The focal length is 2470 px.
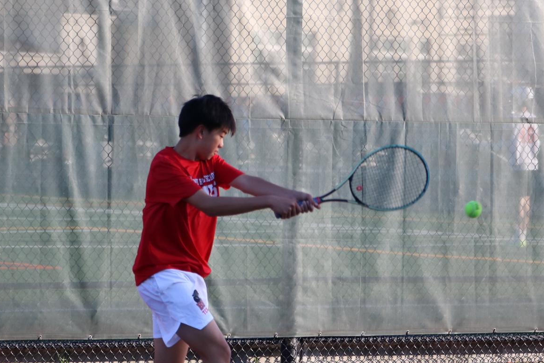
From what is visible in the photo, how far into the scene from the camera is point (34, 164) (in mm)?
15855

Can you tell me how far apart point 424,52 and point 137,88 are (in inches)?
88.7

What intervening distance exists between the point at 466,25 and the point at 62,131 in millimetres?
3208

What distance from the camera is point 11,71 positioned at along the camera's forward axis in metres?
15.7

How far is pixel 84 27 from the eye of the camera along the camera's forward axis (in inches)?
630

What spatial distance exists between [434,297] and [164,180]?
7221mm

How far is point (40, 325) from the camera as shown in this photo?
624 inches

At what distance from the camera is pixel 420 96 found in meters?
17.3

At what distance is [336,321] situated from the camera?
1692cm

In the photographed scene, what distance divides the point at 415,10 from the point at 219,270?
2389 millimetres

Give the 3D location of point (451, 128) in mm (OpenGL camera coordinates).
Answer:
(1259, 371, -17372)

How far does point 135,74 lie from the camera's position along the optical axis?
53.1 feet

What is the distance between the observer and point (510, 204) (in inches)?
696

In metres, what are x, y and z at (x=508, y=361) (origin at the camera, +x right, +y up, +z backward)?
(1.74, -1.33, -18.18)

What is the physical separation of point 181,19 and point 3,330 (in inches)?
93.4

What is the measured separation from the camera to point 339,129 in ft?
55.6

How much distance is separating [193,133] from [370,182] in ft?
12.0

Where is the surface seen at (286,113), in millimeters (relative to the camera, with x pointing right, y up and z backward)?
(100, 458, -16684)
